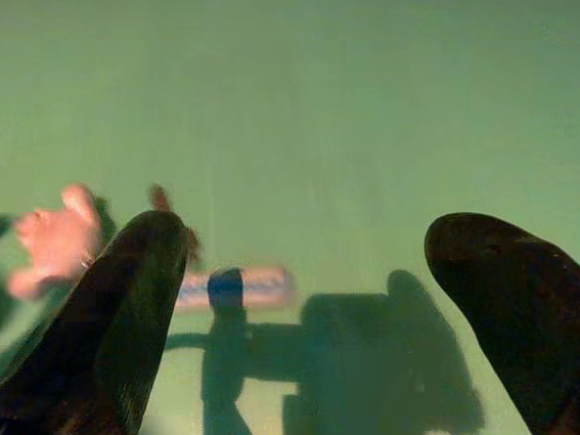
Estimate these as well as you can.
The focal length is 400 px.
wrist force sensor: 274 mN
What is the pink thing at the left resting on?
the green surface
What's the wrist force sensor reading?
274 mN
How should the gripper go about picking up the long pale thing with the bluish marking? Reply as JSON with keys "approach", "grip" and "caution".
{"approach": "come straight down with the jaws either side of its narrow width", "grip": "light, near the middle of its length", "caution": "keep clear of the pink object to the left"}
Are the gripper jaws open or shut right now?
The jaws are open.
what is distance of point (x=217, y=309) to the camera
Tell me briefly.
I'd say 0.169 m.
Compared with point (x=141, y=360), is the spot located at (x=238, y=286) closer to the camera?
No
